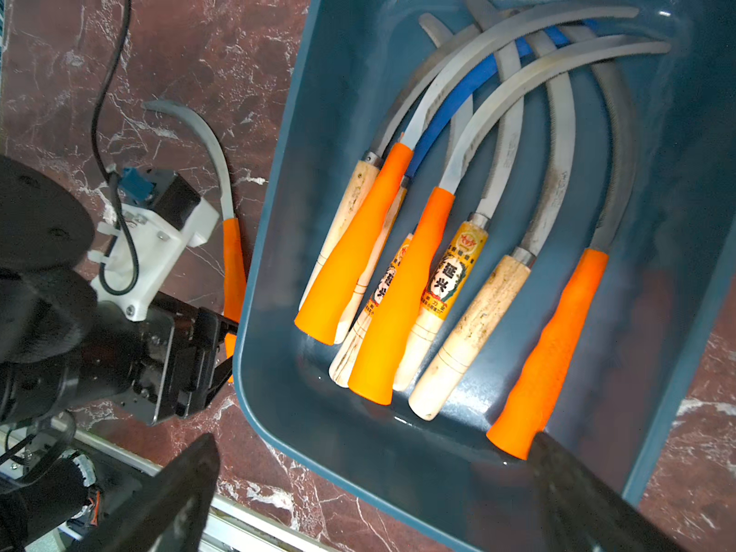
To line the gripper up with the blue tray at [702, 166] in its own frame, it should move 18 centimeters right and 6 centimeters up.
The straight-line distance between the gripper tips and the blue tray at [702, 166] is 22 centimeters.
